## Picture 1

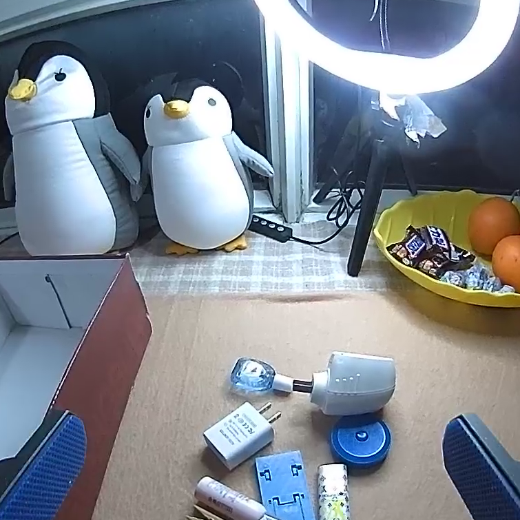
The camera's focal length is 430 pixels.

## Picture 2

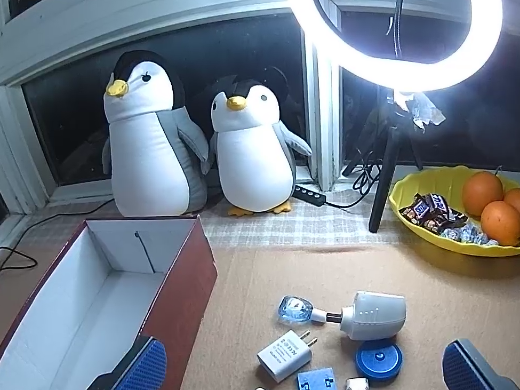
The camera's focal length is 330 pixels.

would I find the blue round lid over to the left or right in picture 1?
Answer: right
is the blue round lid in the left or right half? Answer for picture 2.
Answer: right
